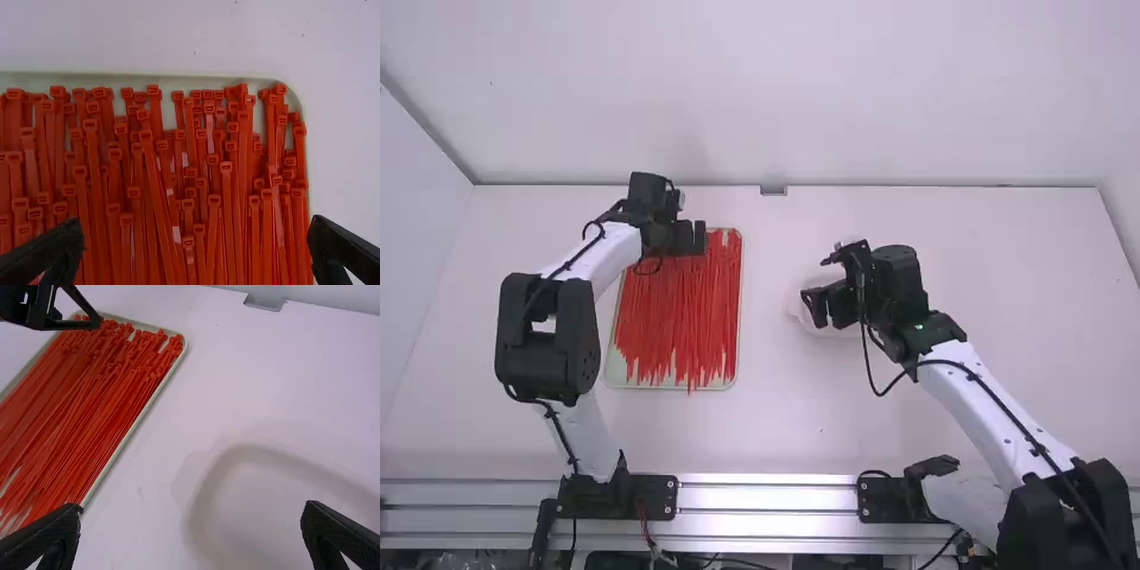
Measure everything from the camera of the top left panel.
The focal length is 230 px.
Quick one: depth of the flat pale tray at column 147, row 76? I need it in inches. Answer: Approximately 7.1 inches
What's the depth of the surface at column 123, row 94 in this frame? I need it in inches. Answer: Approximately 6.9 inches
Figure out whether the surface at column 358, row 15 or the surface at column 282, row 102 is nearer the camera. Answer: The surface at column 282, row 102
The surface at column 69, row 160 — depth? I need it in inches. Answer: Approximately 6.4 inches
